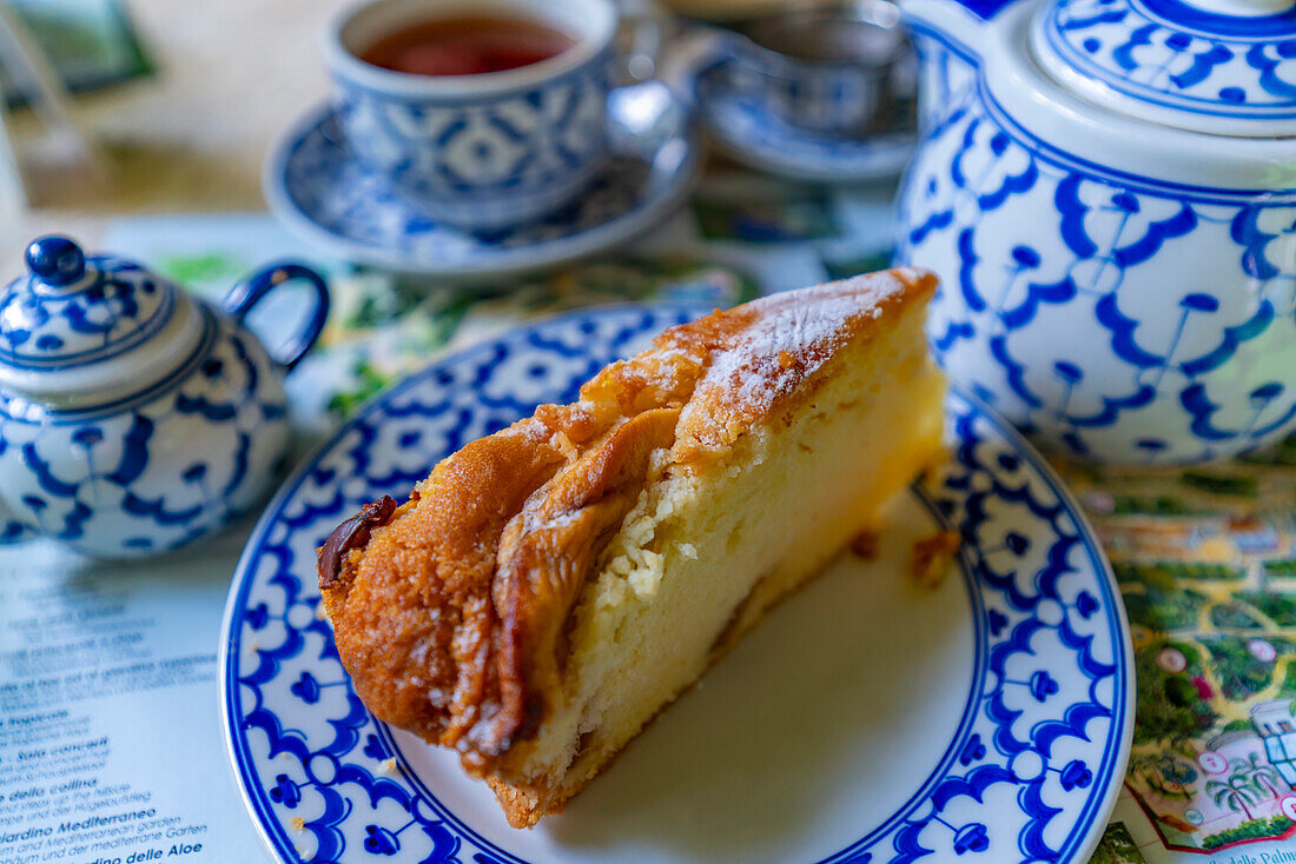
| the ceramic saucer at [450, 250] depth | 13.5 inches. |
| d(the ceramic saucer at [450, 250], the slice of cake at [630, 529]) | 6.1 inches. |
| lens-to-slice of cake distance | 8.5 inches. |
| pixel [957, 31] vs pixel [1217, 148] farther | Pixel [957, 31]. |
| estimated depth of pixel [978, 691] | 9.3 inches. |
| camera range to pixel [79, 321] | 9.4 inches. |
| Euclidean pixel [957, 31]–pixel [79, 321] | 7.7 inches. |
